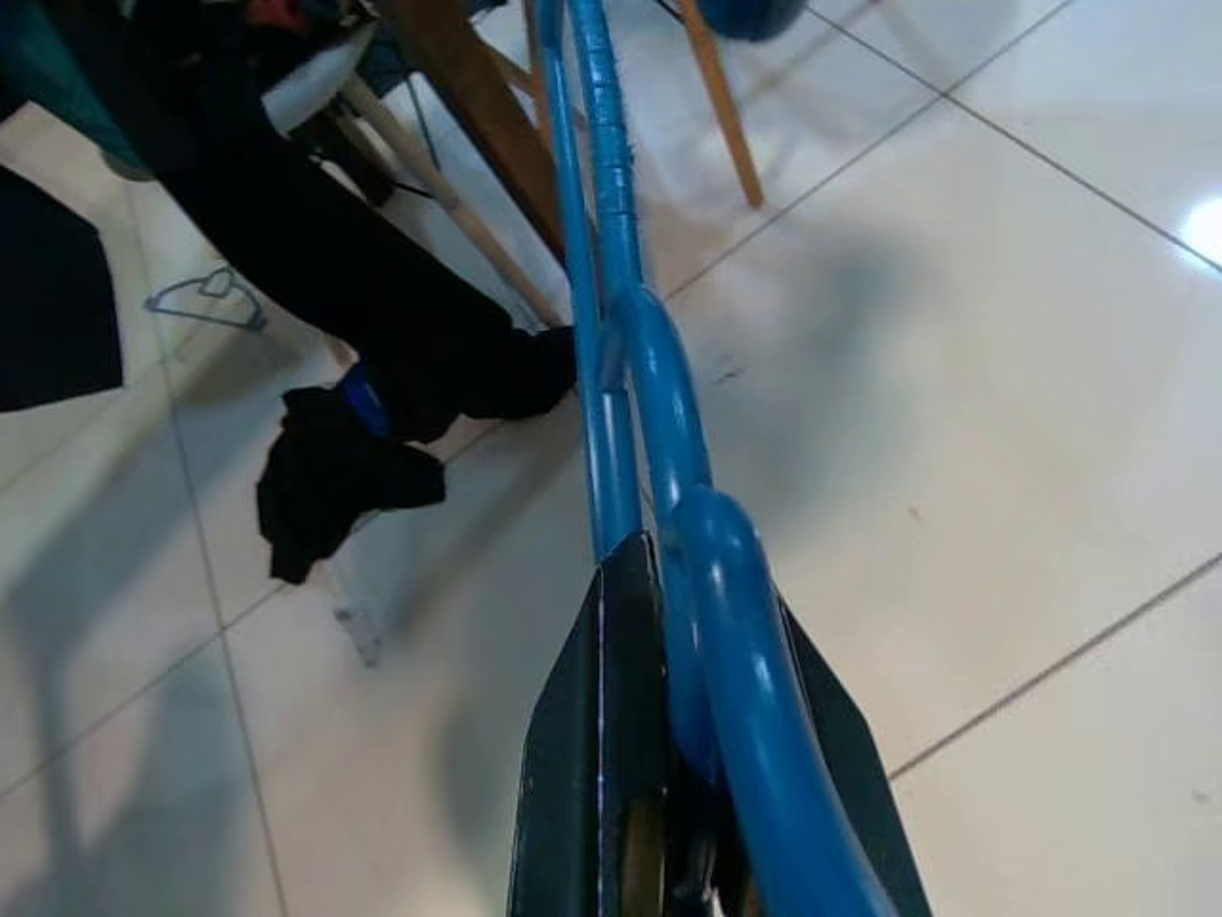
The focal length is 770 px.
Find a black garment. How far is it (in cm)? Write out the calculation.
Position in the image: (62, 354)
Endpoints: (61, 205), (61, 400)
Apparent size = 400 - 205 = 195 px
Physical size: about 11.6 cm
Depth = focal length * physical size / apparent size = 770 * 11.6 / 195 = 45.8 cm
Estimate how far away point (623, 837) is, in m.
0.061
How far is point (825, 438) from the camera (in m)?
0.842
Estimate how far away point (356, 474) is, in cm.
101.8
